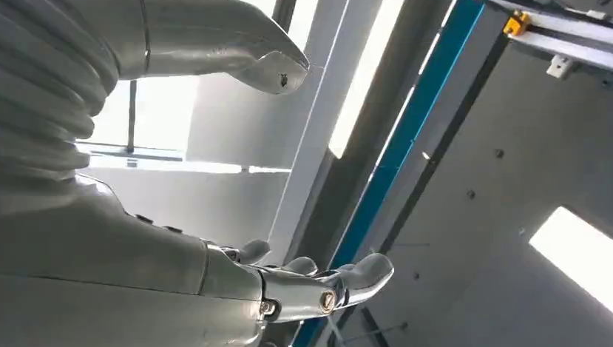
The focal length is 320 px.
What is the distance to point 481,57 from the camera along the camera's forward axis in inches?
69.00

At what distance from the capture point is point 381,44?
6.731 ft

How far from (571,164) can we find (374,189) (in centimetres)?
103.9

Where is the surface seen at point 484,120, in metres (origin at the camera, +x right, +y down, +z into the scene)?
(1.036, -0.309, 1.851)

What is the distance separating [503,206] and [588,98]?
0.643 m

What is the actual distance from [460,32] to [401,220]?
4.139ft

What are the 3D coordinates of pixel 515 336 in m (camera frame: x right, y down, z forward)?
(1.119, 0.871, 1.690)

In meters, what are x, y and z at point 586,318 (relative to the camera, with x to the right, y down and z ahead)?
(1.272, 0.659, 1.439)

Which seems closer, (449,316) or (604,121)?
(604,121)

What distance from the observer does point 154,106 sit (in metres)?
2.101

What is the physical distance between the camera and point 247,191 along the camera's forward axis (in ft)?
9.017

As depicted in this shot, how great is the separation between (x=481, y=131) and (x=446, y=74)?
402 mm

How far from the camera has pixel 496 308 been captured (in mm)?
1778

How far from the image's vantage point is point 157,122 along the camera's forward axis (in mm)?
2167

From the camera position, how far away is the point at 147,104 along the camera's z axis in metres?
2.085

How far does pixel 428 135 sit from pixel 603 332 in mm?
1229

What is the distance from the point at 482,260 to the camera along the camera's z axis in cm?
185.2

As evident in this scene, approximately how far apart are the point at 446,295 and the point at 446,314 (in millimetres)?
123

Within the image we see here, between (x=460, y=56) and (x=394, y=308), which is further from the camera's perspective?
(x=394, y=308)

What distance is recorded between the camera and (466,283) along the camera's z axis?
6.334ft
